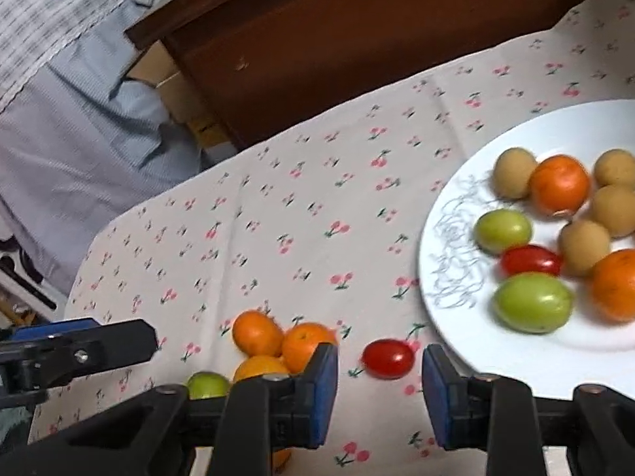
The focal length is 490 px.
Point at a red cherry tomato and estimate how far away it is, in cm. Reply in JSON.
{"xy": [517, 259], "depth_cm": 22.6}
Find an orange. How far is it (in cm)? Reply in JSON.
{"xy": [630, 277], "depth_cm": 18.2}
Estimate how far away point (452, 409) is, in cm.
9.9
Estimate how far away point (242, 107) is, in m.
0.493
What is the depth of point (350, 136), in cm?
39.2
